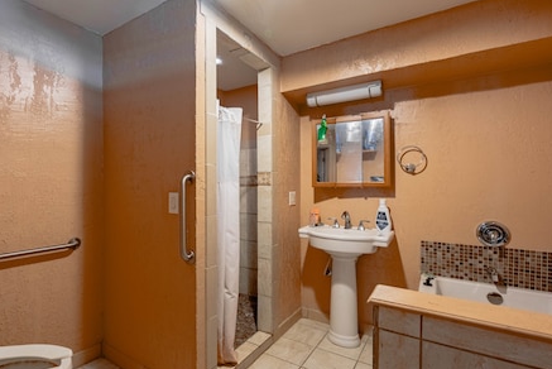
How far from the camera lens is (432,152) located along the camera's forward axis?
236cm

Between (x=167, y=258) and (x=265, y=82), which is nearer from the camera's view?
(x=167, y=258)

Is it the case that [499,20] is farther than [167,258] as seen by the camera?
Yes

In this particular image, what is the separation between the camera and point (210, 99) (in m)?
1.61

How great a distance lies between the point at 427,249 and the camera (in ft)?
7.66

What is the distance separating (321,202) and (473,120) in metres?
1.22

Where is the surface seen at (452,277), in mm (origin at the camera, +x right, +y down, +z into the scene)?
(1248, 691, 2262)

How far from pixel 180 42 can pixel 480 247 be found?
241 cm

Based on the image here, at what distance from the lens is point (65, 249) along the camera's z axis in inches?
65.8

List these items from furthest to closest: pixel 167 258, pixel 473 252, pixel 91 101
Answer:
pixel 473 252
pixel 91 101
pixel 167 258

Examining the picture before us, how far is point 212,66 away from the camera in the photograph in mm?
1635

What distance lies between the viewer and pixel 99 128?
1.92 m

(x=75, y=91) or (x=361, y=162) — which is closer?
(x=75, y=91)

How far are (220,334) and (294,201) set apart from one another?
130 cm

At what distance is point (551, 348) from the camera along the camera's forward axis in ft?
2.17

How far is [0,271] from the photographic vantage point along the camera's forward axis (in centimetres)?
138

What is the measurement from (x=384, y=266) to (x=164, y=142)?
197cm

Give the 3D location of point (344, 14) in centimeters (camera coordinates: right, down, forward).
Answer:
(40, -108, 197)

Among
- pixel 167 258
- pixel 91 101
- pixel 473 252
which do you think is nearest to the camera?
pixel 167 258

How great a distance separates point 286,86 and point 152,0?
1162 mm

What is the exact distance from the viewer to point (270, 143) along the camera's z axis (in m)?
2.29

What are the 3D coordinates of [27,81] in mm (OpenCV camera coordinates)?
(-1512, -621, 1533)

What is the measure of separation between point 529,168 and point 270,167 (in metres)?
1.68
